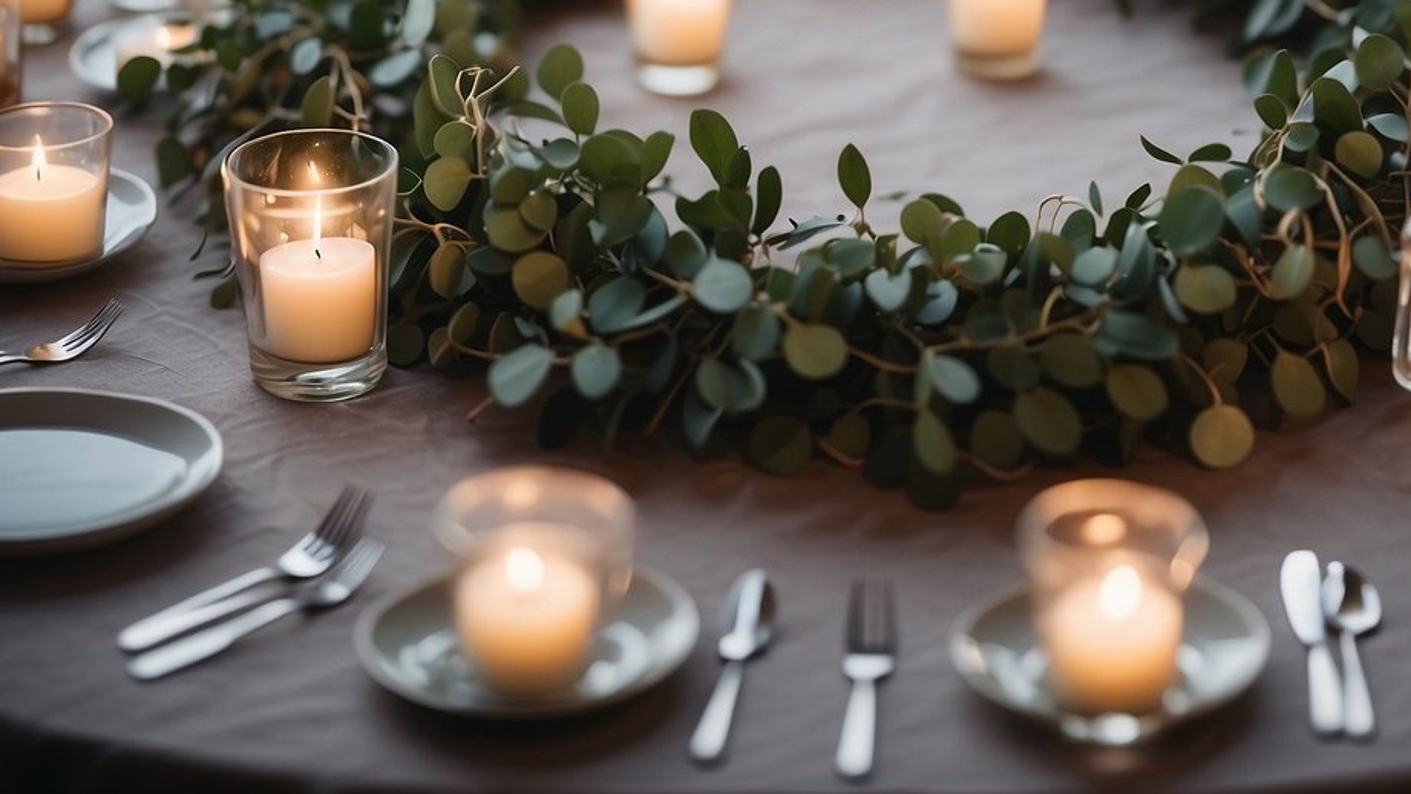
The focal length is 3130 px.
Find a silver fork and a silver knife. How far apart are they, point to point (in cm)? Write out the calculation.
Silver fork: at (262, 613), depth ≈ 117.9 cm
Silver knife: at (1313, 638), depth ≈ 116.1 cm
Difference across the image ≈ 39.3 cm
Depth difference = 117.9 − 116.1 = 1.8 cm
Total distance = √(difference across the image² + depth difference²) = √(39.3² + 1.8²) = 39.3 cm
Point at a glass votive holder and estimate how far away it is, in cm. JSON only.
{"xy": [313, 258], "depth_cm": 132.1}
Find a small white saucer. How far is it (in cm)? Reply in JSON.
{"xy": [454, 687], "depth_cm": 112.1}
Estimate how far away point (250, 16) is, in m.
1.593
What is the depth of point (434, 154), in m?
1.400
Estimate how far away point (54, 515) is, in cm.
122.9
